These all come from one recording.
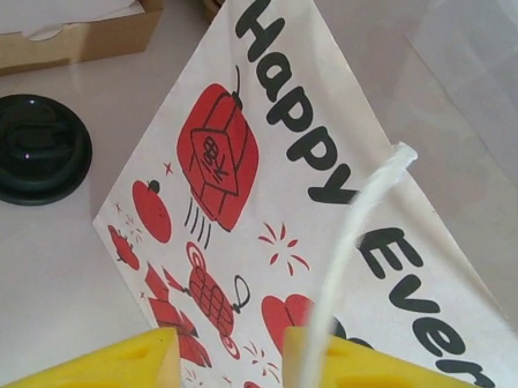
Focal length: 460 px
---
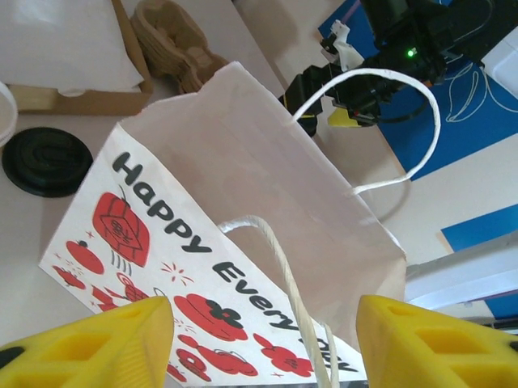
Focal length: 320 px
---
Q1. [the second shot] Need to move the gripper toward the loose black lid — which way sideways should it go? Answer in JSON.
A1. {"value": "left"}

